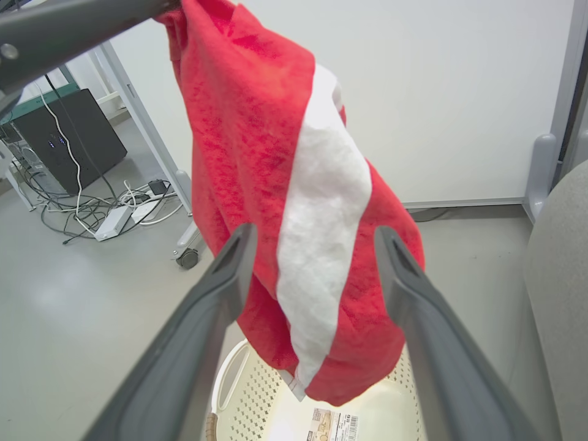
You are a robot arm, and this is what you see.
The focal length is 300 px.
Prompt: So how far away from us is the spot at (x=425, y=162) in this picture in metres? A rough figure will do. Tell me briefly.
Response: Roughly 0.69 meters.

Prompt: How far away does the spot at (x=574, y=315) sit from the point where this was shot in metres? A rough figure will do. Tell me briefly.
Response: Depth: 0.29 meters.

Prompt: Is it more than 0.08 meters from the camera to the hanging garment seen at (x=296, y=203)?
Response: yep

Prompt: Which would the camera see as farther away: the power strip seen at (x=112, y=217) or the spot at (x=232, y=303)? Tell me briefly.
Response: My answer is the power strip seen at (x=112, y=217).

